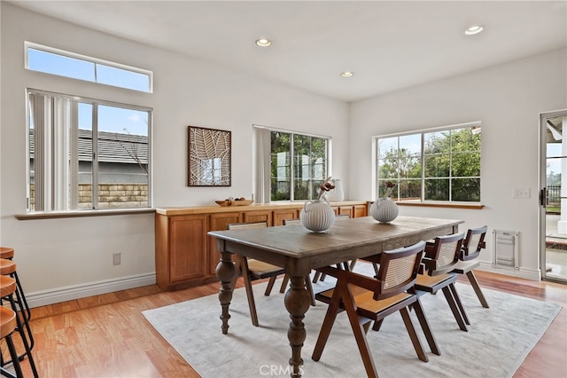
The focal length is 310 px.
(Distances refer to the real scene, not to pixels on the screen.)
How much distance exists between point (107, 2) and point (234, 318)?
9.44 feet

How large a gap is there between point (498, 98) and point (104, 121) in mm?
4786

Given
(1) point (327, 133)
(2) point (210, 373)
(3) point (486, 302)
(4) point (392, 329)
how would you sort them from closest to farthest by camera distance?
1. (2) point (210, 373)
2. (4) point (392, 329)
3. (3) point (486, 302)
4. (1) point (327, 133)

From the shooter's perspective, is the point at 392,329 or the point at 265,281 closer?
the point at 392,329

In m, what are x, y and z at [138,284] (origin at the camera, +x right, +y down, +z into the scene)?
(-1.60, 1.06, 3.45)

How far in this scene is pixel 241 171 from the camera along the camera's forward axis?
4.37m

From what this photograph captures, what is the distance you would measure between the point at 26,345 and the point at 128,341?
708mm

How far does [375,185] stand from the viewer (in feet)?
18.3

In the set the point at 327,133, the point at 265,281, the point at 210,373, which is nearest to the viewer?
the point at 210,373

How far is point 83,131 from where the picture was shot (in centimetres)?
315

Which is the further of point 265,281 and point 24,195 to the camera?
point 265,281

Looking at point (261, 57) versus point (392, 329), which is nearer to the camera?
point (392, 329)

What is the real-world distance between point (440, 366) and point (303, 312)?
0.97 meters

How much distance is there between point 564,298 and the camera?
3131 mm

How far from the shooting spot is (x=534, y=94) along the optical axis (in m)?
3.77

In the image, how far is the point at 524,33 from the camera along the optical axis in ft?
10.5

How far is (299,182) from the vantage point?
5191 millimetres

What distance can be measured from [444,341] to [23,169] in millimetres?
3758

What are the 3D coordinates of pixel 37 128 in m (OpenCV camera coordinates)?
(-2.29, -0.57, 2.90)

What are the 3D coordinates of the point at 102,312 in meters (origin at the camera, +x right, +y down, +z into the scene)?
(-1.60, 1.09, 2.74)

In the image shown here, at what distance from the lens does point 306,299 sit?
67.9 inches

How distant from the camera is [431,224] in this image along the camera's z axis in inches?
117

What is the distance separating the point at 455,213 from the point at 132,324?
13.9 feet
